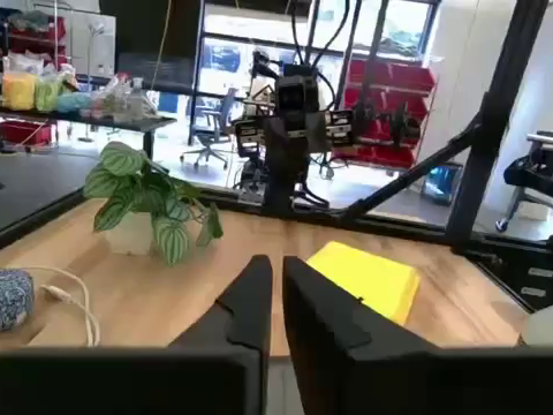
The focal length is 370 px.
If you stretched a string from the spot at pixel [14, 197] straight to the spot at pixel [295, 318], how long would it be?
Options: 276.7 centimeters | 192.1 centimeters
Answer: 276.7 centimeters
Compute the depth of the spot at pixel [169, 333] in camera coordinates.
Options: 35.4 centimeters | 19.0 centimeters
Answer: 35.4 centimeters
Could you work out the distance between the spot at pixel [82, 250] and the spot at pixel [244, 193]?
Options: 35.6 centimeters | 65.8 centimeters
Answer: 35.6 centimeters
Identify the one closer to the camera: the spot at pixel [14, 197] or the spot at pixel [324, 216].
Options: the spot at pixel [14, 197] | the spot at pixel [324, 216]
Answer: the spot at pixel [324, 216]
